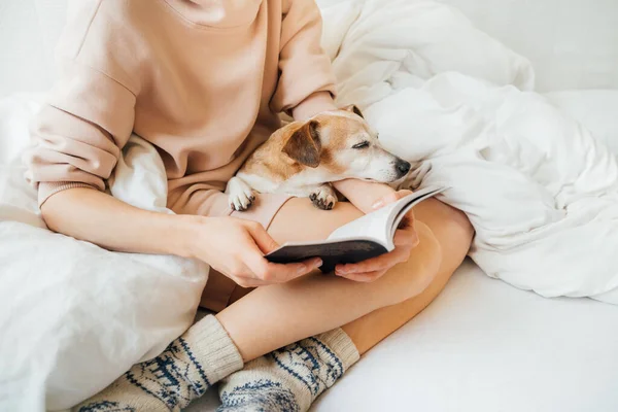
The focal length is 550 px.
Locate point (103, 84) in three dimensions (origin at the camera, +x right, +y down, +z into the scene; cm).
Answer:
(-36, -21, 95)

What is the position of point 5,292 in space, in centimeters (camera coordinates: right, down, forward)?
(-46, 13, 83)

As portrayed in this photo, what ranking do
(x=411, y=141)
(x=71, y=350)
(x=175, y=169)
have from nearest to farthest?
(x=71, y=350)
(x=175, y=169)
(x=411, y=141)

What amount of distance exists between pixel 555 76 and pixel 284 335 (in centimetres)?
148

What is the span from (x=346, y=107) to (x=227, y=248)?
648mm

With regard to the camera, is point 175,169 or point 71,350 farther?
point 175,169

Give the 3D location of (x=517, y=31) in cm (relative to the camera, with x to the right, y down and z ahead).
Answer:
(73, -61, 190)

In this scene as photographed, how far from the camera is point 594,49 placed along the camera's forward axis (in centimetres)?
189

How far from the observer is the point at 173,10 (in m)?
1.06

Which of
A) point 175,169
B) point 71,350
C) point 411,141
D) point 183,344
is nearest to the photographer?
point 71,350

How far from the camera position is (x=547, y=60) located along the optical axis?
1919mm

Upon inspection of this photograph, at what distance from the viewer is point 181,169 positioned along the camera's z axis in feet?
3.71

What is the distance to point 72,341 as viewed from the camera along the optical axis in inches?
31.7

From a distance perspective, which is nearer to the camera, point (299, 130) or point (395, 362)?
point (395, 362)

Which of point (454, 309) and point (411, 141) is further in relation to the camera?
point (411, 141)

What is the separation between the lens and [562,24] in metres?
1.89

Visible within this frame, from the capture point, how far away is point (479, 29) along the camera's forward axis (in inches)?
74.2

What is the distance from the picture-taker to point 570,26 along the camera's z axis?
1891 mm

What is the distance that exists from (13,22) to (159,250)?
93 centimetres

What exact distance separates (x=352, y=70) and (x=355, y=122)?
0.34m

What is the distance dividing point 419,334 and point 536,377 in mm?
221

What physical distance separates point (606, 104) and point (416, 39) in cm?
61

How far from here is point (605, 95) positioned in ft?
5.62
